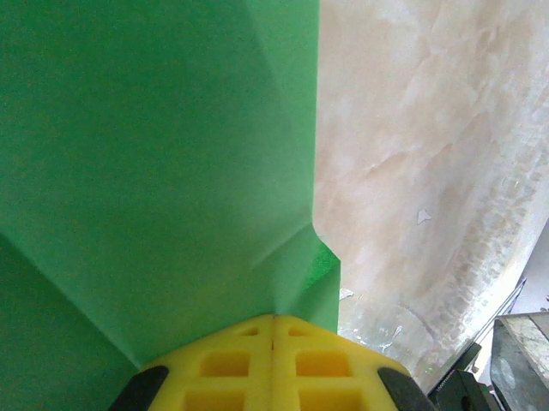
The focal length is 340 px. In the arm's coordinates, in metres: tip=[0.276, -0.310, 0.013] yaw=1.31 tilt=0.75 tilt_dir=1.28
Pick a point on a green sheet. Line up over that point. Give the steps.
Green sheet: pixel (157, 130)
Where the gripper would land: (270, 330)
Error right in the image: about -0.024 m
Error up in the image: about 0.060 m
Image right, in the arm's axes = (cos(yaw), sin(yaw)) = (cos(1.31), sin(1.31)) = (0.258, 0.966)
Image up, in the arm's axes = (-sin(yaw), cos(yaw)) = (-0.966, 0.258)
Move = error right * image right + error up * image up = -0.024 * (0.258, 0.966) + 0.060 * (-0.966, 0.258) = (-0.064, -0.008) m
Goal = tip + move = (0.276, -0.310) + (-0.064, -0.008) = (0.212, -0.318) m
Distance to move = sqrt((-0.064)^2 + (-0.008)^2) = 0.064 m
Already lined up (within 0.02 m)? 0.064 >= 0.02, so no
